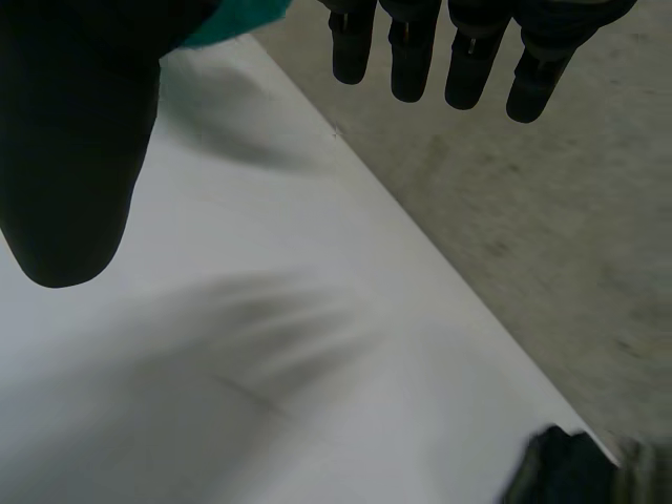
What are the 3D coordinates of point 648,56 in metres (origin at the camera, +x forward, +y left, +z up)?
(0.524, -0.404, 0.246)

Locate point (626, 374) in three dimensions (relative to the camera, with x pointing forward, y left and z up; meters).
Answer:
(0.547, -0.392, -0.168)

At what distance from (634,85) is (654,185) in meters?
0.133

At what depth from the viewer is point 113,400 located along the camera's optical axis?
0.168m

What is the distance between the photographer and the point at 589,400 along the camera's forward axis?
0.570 meters

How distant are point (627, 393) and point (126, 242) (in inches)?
24.83

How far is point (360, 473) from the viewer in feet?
0.747

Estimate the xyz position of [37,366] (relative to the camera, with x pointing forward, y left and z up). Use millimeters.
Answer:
(158, 114, -46)

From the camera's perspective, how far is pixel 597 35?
552mm

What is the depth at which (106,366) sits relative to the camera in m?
0.175

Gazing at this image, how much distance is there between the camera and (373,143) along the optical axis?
733 millimetres

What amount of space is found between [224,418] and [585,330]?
55.1cm

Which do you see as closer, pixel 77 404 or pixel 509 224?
pixel 77 404

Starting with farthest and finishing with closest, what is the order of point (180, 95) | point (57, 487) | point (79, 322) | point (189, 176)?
point (180, 95), point (189, 176), point (79, 322), point (57, 487)

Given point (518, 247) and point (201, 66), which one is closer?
point (201, 66)

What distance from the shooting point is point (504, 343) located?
56.6cm

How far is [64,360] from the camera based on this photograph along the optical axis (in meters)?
0.166

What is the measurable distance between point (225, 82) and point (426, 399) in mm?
444

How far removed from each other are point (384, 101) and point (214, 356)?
61.1 cm

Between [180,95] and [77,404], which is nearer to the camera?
[77,404]

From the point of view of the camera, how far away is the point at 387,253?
19.33 inches

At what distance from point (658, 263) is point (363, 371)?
463 mm

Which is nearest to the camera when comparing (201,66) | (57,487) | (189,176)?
(57,487)
